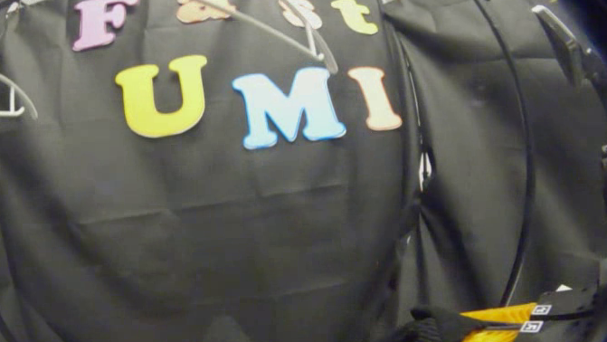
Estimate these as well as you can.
Q: i need the depth for the spot at pixel (367, 146)
No need to be exact. Tell me briefly.
A: Somewhere near 1.02 metres.
Q: Compute the norm of the vector from the spot at pixel (86, 32) to the spot at pixel (367, 146). No need to be exact. Tell me briefly.
A: 1.16 metres
Q: I'm checking: the spot at pixel (252, 274) further than 1 metre from the camera?
A: No
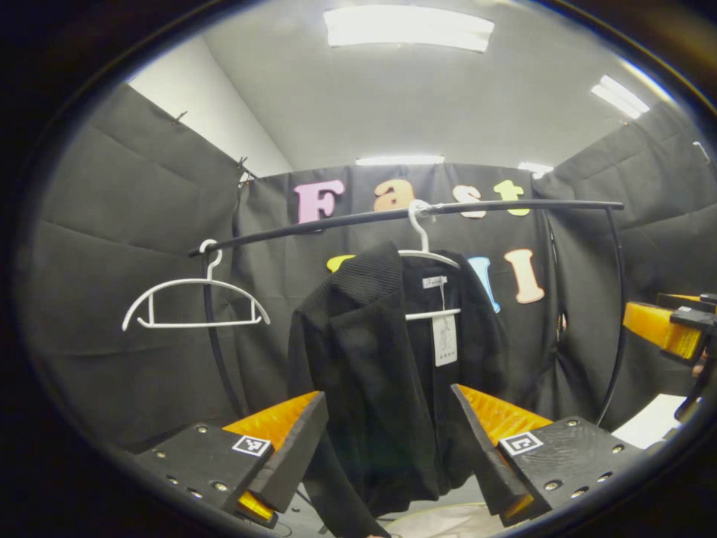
Q: i need the depth for the black jacket at (386, 373)
No need to be exact. Tell me briefly.
A: Somewhere near 0.25 metres.
Q: Compute the norm of the vector from the spot at pixel (302, 320) to the black jacket at (386, 373). No need to be exact. Tell me briefly.
A: 0.12 metres
Q: I'm checking: the dark rail at (400, 215) further than 0.21 metres from the camera?
A: Yes
